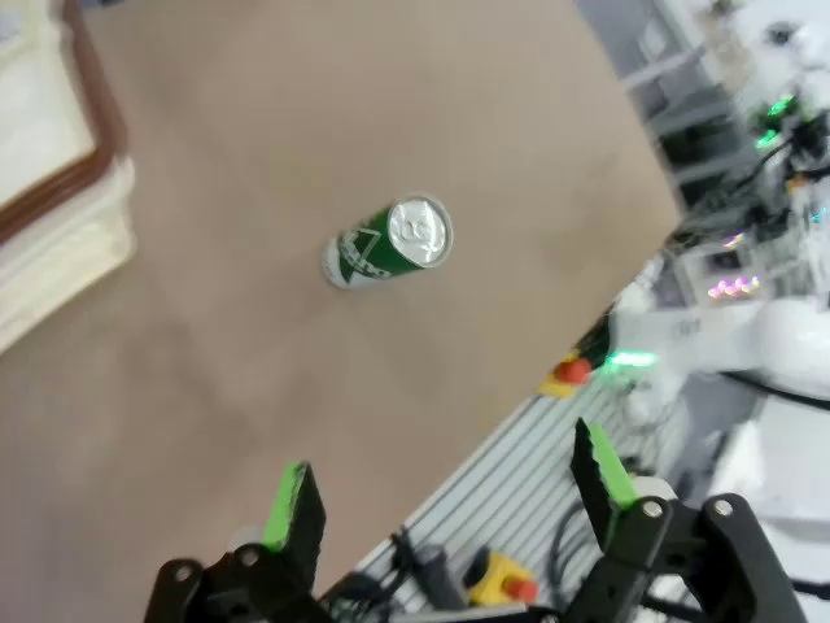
the can at <405, 239> - width: 1.8 inches
